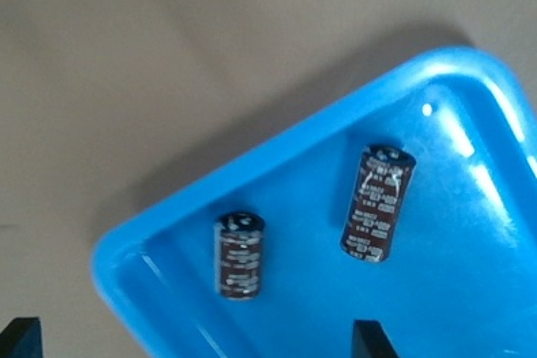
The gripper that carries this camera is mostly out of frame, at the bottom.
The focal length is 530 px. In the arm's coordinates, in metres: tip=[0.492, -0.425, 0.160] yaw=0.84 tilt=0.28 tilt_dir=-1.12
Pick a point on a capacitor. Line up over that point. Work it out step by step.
Capacitor: at (386, 166)
Going straight down, the gripper lands at: (237, 178)
Gap right in the image ≈ 0.080 m
Gap up in the image ≈ 0.007 m
Image right, in the arm's axes = (cos(yaw), sin(yaw)) = (cos(0.84), sin(0.84)) = (0.667, 0.745)
Image up, in the arm's axes = (-sin(yaw), cos(yaw)) = (-0.745, 0.667)
Move = gap right × image right + gap up × image up = 0.080 × (0.667, 0.745) + 0.007 × (-0.745, 0.667) = (0.048, 0.064) m
Goal = tip + move = (0.492, -0.425) + (0.048, 0.064) = (0.540, -0.361) m
Length of the move = √(0.048² + 0.064²) = 0.080 m
Lined up before moving (within 0.02 m)? 0.080 ≥ 0.02, so no
